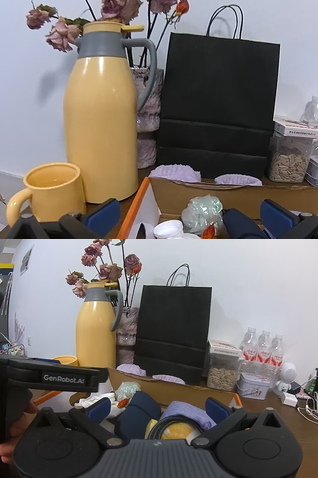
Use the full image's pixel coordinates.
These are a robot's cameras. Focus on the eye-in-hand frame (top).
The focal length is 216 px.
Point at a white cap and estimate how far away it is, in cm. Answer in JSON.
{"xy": [168, 230], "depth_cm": 27.2}
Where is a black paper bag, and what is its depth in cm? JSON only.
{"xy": [219, 103], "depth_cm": 46.7}
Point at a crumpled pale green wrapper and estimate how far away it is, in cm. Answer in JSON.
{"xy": [203, 211], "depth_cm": 28.5}
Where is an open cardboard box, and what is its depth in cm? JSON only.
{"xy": [242, 195], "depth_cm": 32.4}
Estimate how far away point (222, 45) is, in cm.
43.4
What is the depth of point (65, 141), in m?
0.334
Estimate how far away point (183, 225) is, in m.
0.287
